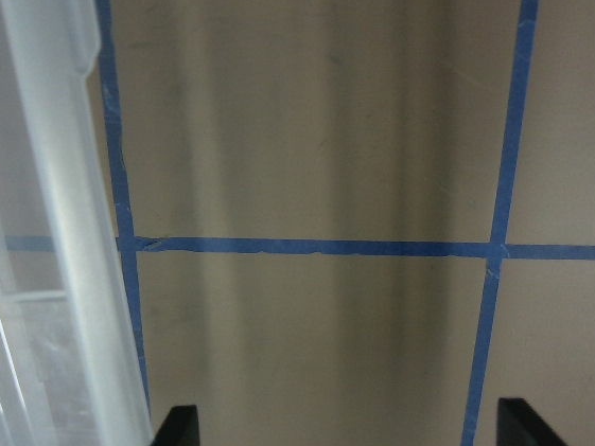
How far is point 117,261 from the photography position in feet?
1.058

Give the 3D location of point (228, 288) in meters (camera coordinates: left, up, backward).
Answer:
(0.046, -0.044, -0.327)

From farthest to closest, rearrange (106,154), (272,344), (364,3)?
(272,344) → (106,154) → (364,3)

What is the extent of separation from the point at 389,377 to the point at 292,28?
0.238 metres

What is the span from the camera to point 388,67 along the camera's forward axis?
285 mm

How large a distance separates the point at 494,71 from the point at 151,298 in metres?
0.256

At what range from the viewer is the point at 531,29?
27.7 cm

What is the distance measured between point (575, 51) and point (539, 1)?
0.117ft

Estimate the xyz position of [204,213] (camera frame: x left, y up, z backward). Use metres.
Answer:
(0.059, 0.006, -0.312)

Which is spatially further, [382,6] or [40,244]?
[40,244]

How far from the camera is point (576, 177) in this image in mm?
301

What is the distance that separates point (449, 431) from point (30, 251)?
316 millimetres

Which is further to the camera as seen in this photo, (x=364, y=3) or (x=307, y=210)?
(x=307, y=210)

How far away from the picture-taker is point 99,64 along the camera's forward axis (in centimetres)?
28.7

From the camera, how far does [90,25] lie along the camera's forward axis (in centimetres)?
28.1

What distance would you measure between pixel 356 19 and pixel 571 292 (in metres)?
0.223

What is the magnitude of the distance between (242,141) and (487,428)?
270 mm

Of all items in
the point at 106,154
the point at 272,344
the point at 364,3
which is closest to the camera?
the point at 364,3

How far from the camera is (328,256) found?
319 mm

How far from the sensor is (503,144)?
0.296 m

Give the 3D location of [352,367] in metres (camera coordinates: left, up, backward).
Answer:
(-0.039, -0.101, -0.343)

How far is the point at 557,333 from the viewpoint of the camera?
1.089 ft

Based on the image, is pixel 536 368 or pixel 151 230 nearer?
pixel 151 230
